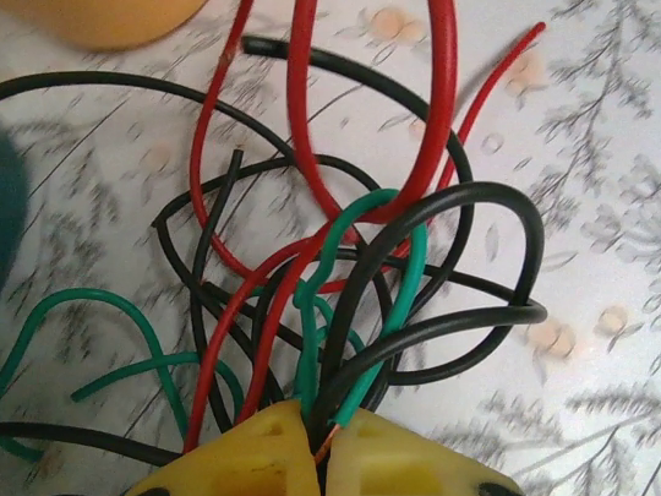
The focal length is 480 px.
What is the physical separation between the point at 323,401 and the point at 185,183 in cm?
10.2

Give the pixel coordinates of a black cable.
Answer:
(470,325)

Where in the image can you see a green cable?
[407, 276]

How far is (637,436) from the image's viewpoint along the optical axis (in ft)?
0.425

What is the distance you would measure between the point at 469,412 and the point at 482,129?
88 millimetres

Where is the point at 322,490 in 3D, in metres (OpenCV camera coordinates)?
(-0.001, 0.033, 0.064)

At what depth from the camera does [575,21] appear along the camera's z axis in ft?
0.547

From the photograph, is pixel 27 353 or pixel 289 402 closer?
pixel 289 402

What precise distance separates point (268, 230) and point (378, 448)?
0.291ft

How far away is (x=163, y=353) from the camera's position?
0.139m

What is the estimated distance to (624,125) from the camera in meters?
0.155

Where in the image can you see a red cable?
(443,86)

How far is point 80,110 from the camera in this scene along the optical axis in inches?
6.44

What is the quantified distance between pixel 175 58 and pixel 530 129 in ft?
0.406

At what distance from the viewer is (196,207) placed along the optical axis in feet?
0.480

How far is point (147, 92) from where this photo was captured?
16.5 cm

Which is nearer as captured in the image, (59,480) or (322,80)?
(59,480)

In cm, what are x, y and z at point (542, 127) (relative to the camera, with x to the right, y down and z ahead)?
(6.8, -3.9, 15.6)

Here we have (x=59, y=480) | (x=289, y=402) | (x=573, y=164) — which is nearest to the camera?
(x=289, y=402)

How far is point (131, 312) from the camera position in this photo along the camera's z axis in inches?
5.52
